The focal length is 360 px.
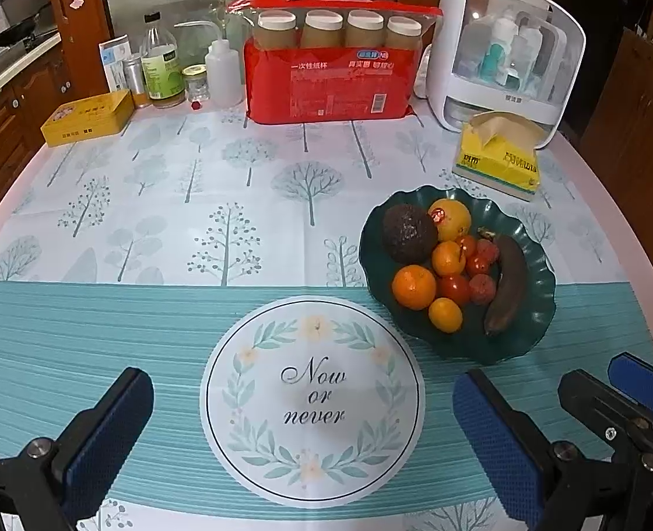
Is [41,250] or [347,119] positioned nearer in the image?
[41,250]

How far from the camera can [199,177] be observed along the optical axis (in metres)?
0.460

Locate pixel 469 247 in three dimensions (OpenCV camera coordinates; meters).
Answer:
(0.157, -0.020, 0.372)

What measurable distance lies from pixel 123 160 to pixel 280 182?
0.869 ft

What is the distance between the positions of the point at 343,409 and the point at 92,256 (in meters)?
0.335

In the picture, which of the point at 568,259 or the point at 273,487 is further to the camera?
the point at 568,259

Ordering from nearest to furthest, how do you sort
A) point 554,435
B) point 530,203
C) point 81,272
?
point 554,435
point 81,272
point 530,203

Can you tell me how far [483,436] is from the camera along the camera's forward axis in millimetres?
87

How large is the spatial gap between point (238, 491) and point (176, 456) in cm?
6.0

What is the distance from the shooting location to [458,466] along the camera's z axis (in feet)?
0.855

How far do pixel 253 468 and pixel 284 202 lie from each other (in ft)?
0.998

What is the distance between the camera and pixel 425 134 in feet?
1.855

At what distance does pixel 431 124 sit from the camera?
1.928 feet

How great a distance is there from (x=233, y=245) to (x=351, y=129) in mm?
297

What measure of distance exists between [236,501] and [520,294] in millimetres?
328

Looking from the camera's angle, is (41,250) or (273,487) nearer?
(273,487)

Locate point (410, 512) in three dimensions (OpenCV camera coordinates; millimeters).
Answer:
(72, 199, 237)

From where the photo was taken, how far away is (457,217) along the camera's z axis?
1.235 ft

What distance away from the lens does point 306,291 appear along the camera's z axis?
361 mm

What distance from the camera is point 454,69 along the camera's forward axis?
485 millimetres

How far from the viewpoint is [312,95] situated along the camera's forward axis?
1.676ft

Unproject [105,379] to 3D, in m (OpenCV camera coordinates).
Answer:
(-0.208, 0.109, 0.281)

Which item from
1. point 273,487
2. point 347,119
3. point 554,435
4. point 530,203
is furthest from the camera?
point 347,119
